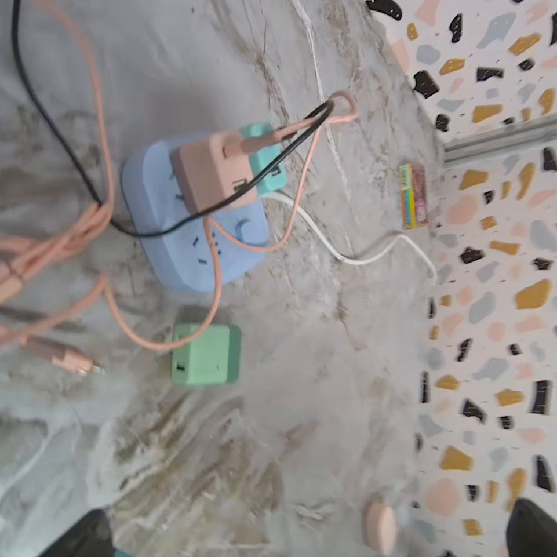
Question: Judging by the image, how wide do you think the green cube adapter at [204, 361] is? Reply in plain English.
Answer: About 49 millimetres across.

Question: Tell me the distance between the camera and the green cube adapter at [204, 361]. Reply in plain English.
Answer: Its depth is about 277 millimetres.

